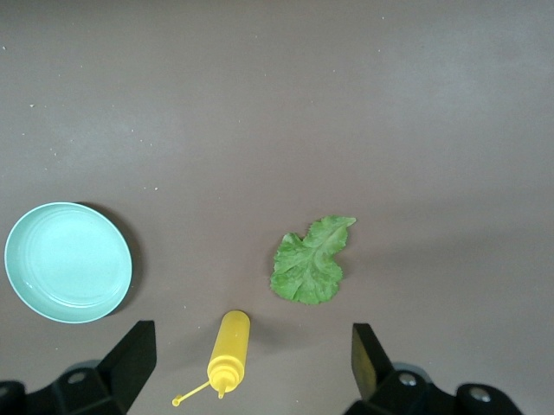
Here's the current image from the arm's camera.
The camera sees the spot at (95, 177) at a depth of 52.6cm.
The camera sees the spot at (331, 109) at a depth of 51.0cm.
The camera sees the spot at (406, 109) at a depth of 51.0cm.
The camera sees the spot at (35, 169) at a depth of 52.4cm.
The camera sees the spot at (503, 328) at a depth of 56.6cm.
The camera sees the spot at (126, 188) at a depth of 52.9cm.
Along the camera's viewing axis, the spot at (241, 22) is 49.0cm out.
